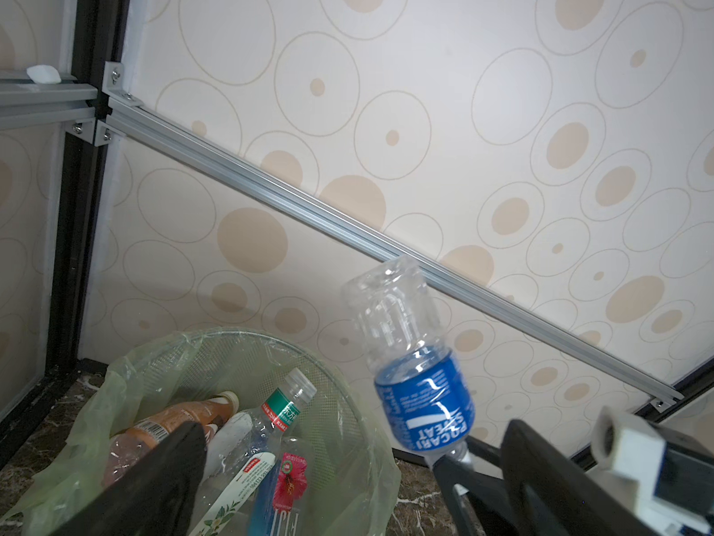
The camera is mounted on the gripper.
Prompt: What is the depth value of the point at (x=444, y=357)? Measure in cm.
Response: 20.9

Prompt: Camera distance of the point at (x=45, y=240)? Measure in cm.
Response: 38.7

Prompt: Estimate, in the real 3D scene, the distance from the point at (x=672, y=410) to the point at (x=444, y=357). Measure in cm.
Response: 87.8

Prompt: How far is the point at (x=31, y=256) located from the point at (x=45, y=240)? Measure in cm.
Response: 2.4

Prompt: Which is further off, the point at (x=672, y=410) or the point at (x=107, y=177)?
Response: point at (x=672, y=410)

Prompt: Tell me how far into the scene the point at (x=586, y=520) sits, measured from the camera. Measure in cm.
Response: 6.3

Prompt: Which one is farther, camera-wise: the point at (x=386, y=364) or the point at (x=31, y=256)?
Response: point at (x=31, y=256)

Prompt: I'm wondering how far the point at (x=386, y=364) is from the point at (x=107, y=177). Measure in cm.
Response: 43.5

